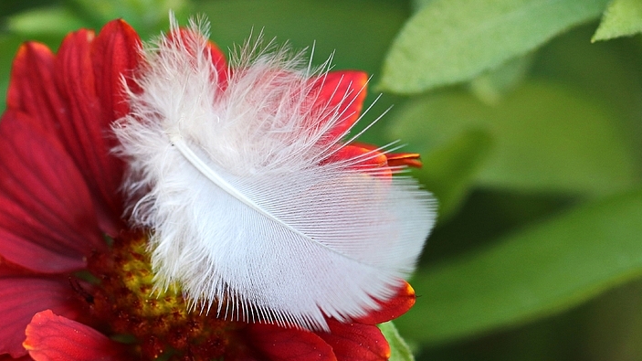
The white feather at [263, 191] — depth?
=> ~160 mm
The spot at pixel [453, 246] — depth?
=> ~250 mm
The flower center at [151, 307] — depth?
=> ~171 mm
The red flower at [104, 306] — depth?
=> ~175 mm
